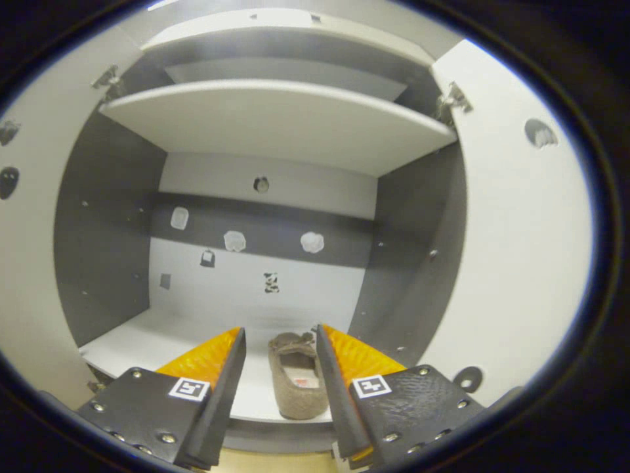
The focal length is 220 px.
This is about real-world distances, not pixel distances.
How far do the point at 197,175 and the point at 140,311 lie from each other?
39.7 cm

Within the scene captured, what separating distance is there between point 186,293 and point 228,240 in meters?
0.180

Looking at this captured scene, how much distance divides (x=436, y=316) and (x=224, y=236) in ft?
1.361

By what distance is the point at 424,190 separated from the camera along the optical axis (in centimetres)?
28.8

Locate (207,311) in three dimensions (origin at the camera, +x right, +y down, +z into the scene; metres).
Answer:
(-0.241, 0.199, 0.409)

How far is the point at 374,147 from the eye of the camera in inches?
12.24

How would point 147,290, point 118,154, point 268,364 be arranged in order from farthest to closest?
point 147,290 → point 268,364 → point 118,154

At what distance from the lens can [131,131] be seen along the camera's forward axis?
232 millimetres

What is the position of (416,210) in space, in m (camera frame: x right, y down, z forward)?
(0.165, -0.047, 0.311)

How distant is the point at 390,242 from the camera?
38.5 cm

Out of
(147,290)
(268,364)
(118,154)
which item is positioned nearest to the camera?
(118,154)

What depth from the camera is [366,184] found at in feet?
1.545

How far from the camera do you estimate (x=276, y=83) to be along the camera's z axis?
174 millimetres

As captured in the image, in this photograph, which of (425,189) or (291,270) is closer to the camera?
(425,189)

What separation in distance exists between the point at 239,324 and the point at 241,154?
0.439 meters

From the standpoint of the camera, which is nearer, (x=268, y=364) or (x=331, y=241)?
(x=268, y=364)

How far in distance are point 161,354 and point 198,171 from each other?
443mm

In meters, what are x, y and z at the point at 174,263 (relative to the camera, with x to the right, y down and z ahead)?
(-0.315, 0.070, 0.393)

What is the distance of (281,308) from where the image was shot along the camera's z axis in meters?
0.441

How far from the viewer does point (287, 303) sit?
0.443 m

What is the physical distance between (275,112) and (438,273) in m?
0.316

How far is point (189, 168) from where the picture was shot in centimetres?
39.2
